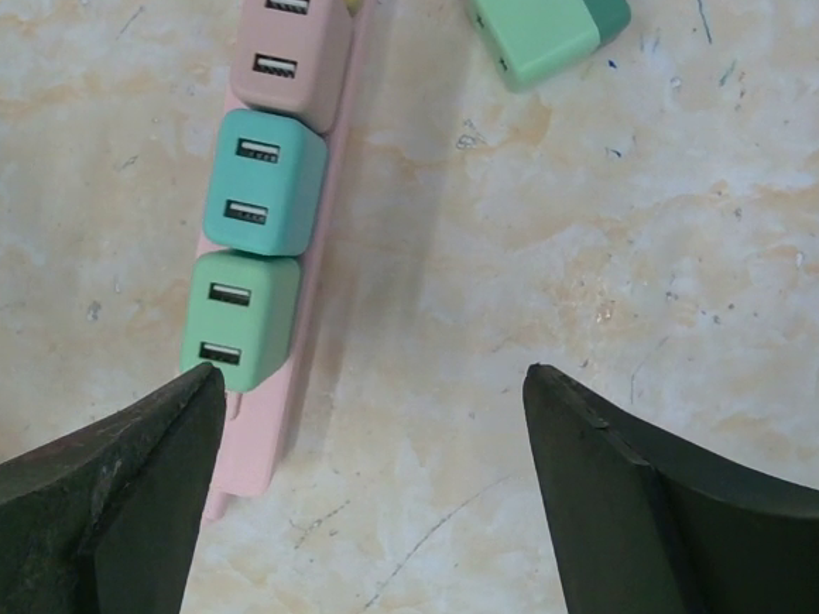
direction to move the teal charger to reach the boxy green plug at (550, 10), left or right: right
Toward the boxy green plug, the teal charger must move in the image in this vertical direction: up.
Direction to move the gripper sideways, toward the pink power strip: left.
